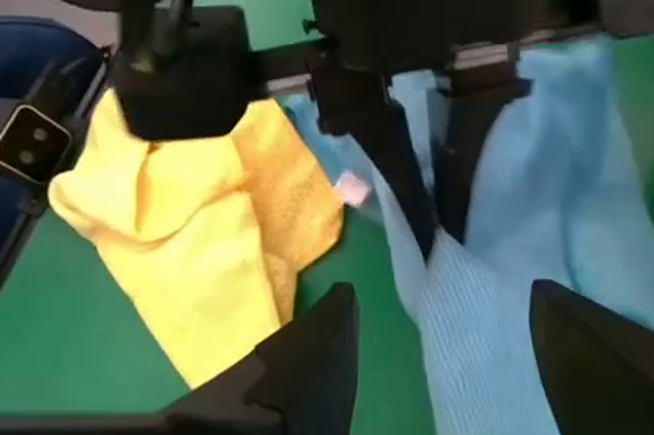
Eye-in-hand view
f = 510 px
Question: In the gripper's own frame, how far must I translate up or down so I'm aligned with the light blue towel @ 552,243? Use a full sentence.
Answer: The up/down move of the end effector in its own frame that lines it up with the light blue towel @ 552,243 is 5.2 centimeters down.

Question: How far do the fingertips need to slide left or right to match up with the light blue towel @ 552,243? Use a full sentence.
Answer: In the left-right direction, the light blue towel @ 552,243 is displaced from the claw by 7.8 centimeters to the right.

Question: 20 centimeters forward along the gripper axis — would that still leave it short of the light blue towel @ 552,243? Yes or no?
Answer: No

